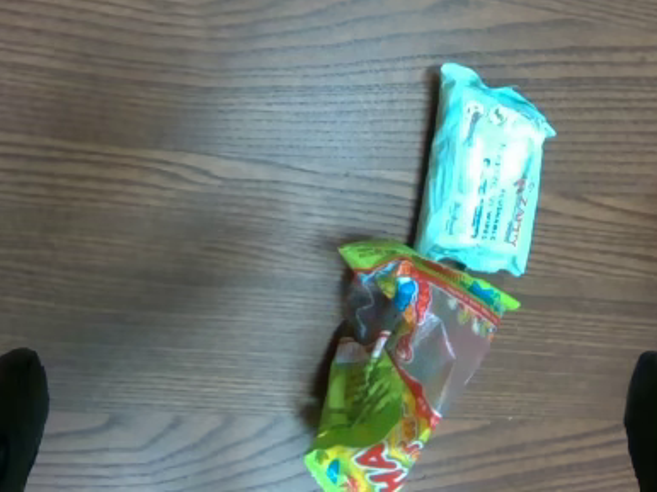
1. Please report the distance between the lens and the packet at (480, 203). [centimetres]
33.9 centimetres.
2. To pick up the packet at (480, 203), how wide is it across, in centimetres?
6.9 centimetres.
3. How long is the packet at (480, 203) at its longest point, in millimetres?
113 millimetres.
